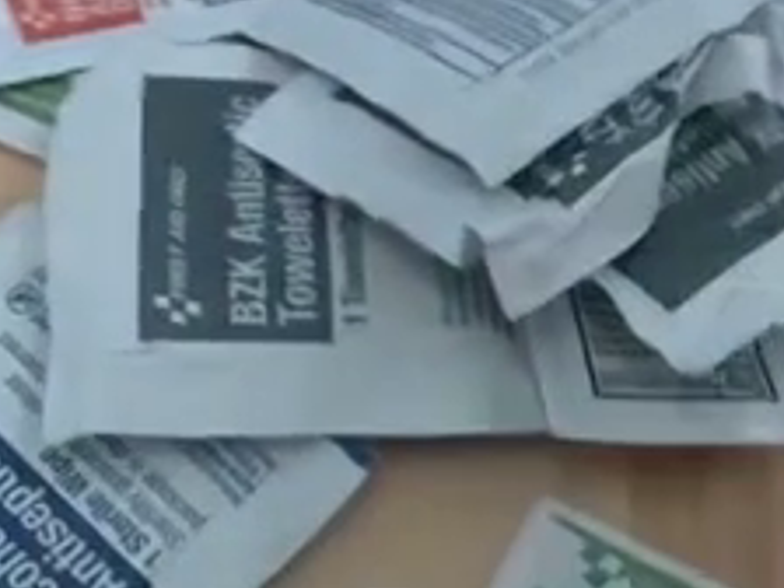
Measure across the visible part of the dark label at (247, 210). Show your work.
True size ≈ 2.1 cm
Endpoints: (141, 210), (334, 210)
Size in the image = 334 - 141 = 193 px
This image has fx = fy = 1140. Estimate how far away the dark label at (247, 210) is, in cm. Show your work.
Depth = focal length * true size / size in the image = 1140 * 2.1 / 193 = 12.4 cm
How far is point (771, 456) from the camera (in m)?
0.126
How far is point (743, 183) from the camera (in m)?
0.122
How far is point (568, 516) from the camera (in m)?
0.118
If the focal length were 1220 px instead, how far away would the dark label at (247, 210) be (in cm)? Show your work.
Depth = focal length * true size / size in the image = 1220 * 2.1 / 193 = 13.3 cm
